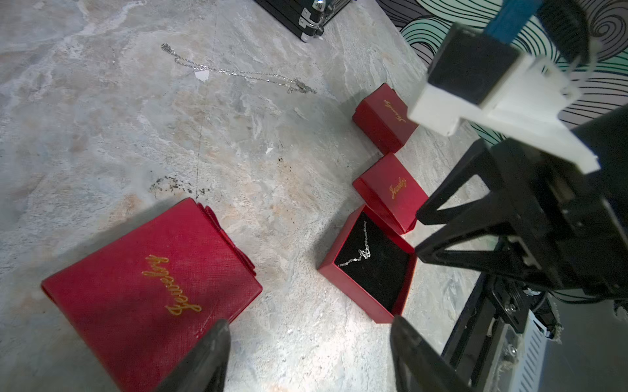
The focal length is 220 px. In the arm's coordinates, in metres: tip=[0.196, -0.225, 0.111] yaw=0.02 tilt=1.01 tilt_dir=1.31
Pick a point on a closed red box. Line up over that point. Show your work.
Closed red box: pixel (146, 281)
Going straight down, the gripper lands at: (257, 324)
Offset right in the image ≈ -0.078 m
Offset up in the image ≈ 0.022 m
Image right, in the arm's axes = (cos(yaw), sin(yaw)) = (cos(0.02), sin(0.02)) = (1.000, 0.020)
Image up, in the arm's axes = (-sin(yaw), cos(yaw)) = (-0.020, 1.000)
Move = offset right * image right + offset up * image up = -0.078 * (1.000, 0.020) + 0.022 * (-0.020, 1.000) = (-0.078, 0.020) m
Goal = tip + move = (0.196, -0.225) + (-0.078, 0.020) = (0.118, -0.205) m
Length of the move = sqrt((-0.078)^2 + 0.020^2) = 0.081 m
Lined up already (within 0.02 m)? 0.081 >= 0.02, so no
